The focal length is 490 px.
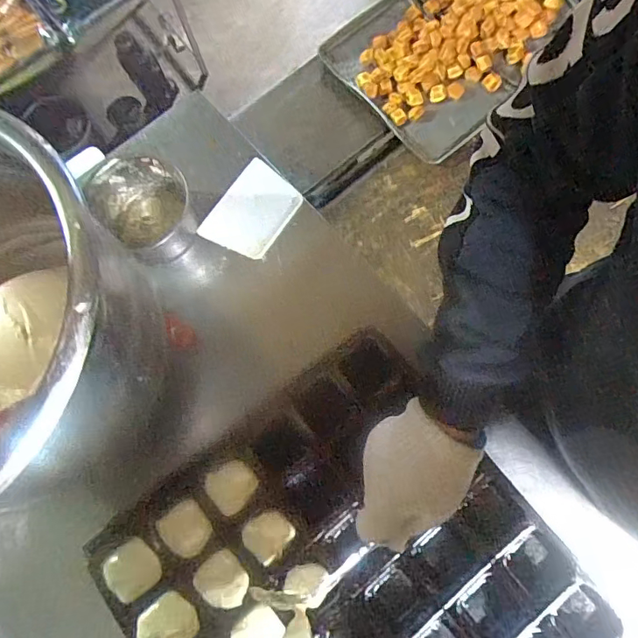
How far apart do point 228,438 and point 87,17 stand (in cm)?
180.5

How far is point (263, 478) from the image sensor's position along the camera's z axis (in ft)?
1.73

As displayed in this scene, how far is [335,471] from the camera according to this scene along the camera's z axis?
1.744ft

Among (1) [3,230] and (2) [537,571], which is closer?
(2) [537,571]

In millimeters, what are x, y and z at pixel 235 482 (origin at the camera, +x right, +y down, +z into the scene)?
(-87, 172, 525)

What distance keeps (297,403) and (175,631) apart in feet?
0.82

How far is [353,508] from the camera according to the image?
1.700 feet

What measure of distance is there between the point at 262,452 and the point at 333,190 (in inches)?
41.11

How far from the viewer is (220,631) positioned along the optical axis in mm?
495

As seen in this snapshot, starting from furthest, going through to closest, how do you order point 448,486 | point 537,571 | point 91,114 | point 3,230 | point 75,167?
1. point 91,114
2. point 75,167
3. point 3,230
4. point 537,571
5. point 448,486

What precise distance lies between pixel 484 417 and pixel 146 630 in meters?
0.39

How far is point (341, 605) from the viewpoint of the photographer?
0.50 meters

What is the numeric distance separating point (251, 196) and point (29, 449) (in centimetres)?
41.6

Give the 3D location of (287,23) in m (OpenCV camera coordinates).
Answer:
(-0.143, -1.365, 2.234)

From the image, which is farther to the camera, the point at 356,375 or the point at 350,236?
the point at 350,236

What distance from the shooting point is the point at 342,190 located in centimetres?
142.3

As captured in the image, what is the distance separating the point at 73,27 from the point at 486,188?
1.89 meters

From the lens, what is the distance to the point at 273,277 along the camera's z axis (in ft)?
2.15

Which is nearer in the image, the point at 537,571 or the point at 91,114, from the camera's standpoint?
the point at 537,571

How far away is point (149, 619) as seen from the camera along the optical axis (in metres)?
0.50

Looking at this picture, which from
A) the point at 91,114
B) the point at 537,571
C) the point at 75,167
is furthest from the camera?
the point at 91,114

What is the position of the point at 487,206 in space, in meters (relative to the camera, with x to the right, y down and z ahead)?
(0.133, -0.088, 0.378)

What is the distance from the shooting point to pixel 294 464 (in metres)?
0.53
